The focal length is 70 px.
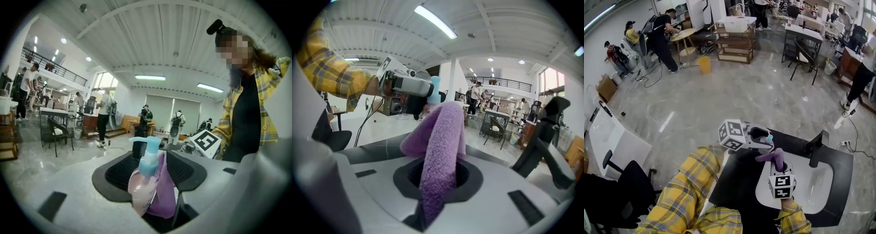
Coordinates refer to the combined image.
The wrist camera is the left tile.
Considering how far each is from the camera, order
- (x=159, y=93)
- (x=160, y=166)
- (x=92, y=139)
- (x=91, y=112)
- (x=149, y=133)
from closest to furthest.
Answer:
(x=160, y=166) → (x=92, y=139) → (x=91, y=112) → (x=149, y=133) → (x=159, y=93)

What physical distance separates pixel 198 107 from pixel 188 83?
67.19 inches

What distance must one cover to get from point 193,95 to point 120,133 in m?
4.463

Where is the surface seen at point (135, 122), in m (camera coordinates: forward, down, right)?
(3.619, 0.255, -0.738)

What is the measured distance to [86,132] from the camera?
5.533 ft

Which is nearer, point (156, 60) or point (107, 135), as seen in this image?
point (156, 60)

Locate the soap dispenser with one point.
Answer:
(142,187)

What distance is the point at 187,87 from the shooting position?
303.6 cm

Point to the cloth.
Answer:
(166, 194)

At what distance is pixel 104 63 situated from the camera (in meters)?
1.886

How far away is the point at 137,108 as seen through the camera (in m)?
4.243

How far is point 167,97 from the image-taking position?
4.069 metres

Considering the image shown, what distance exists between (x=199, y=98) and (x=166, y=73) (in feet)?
8.880

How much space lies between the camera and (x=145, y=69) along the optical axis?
7.656ft

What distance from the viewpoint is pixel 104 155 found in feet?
4.130

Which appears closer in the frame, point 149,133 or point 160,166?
point 160,166

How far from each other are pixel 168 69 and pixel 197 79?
1.272 meters

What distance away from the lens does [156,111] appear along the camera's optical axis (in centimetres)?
416.9

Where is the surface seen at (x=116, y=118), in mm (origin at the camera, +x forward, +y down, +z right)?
(3990, 69, -1963)
